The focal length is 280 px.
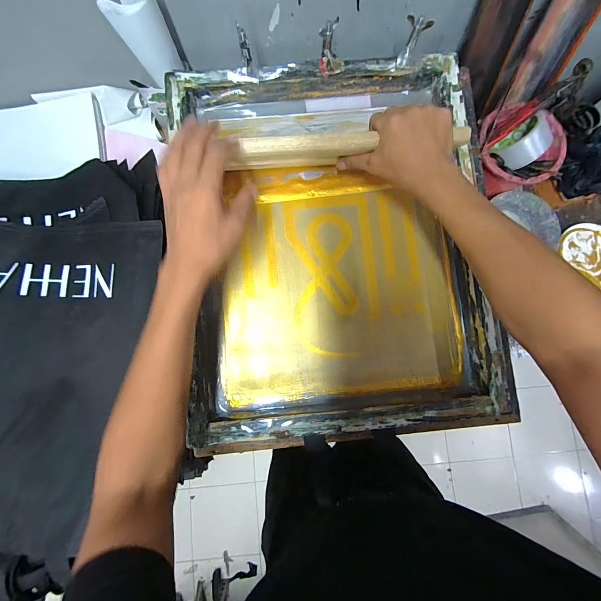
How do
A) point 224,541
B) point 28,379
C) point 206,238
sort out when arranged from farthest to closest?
1. point 224,541
2. point 28,379
3. point 206,238

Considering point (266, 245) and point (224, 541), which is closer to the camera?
point (266, 245)

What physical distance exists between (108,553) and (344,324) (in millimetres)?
351

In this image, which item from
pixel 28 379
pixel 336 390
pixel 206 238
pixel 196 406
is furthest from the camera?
pixel 28 379

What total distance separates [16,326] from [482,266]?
71.6cm

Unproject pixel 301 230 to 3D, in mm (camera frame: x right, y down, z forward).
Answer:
(1, -113, 448)

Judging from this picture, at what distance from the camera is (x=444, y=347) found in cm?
43.4

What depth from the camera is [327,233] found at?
0.447 metres

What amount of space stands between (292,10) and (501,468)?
175.5 centimetres

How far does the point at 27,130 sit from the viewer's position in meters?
0.702

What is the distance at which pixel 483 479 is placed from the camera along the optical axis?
1.267 meters

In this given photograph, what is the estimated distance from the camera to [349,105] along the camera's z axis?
0.475m

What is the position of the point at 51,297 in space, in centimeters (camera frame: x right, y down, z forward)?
(-44.0, -0.4, 49.1)

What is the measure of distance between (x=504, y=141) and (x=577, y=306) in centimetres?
48.5

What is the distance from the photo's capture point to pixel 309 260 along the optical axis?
0.444 m

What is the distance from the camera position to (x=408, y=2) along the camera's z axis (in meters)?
0.473

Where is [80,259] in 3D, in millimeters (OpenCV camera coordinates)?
(-393, -73, 496)

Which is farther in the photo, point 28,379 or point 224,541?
point 224,541

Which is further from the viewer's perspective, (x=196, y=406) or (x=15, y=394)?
(x=15, y=394)

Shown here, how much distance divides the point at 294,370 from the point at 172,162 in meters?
0.312

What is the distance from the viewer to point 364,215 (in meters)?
0.452

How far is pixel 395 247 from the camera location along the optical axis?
450mm

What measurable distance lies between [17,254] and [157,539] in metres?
0.545
